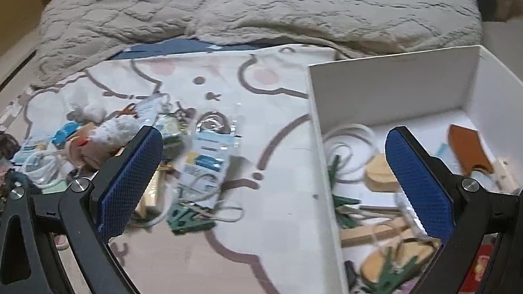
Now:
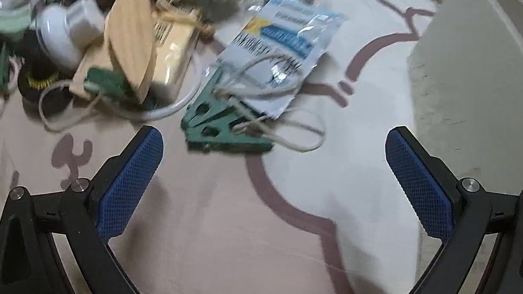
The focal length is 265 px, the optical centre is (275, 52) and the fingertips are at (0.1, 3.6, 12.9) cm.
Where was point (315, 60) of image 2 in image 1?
[225, 170]
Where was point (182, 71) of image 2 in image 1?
[161, 195]
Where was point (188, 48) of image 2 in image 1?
[160, 181]
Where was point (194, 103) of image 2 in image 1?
[171, 211]
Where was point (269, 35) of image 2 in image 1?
[199, 163]
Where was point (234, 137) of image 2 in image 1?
[195, 223]
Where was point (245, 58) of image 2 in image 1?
[191, 179]
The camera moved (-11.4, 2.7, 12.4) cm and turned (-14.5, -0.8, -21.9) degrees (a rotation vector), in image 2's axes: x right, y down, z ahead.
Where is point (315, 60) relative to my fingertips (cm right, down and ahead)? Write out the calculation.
Match in image 1: (225, 170)
Lens distortion: too large to triangulate
Depth ≈ 18.1 cm
Right of the camera = (x − centre x) × depth / focal length = (315 − 275) × 18.1 / 265 = 2.7 cm
Down from the camera = (y − centre y) × depth / focal length = (60 − 52) × 18.1 / 265 = 0.5 cm
From the fingertips = (right, down, depth) − fingertips = (2.7, 0.5, 18.1) − (0.1, 3.6, 12.9) = (2.6, -3.1, 5.2) cm
Would the fingertips close on that exact spot? no
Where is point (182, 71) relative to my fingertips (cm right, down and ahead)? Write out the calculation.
Match in image 1: (161, 195)
Lens distortion: too large to triangulate
Depth ≈ 17.3 cm
Right of the camera ≈ -6.4 cm
Down from the camera ≈ 1.3 cm
From the fingertips = (right, down, depth) − fingertips = (-6.4, 1.3, 17.3) − (0.1, 3.6, 12.9) = (-6.5, -2.3, 4.4) cm
Would the fingertips close on that exact spot? no
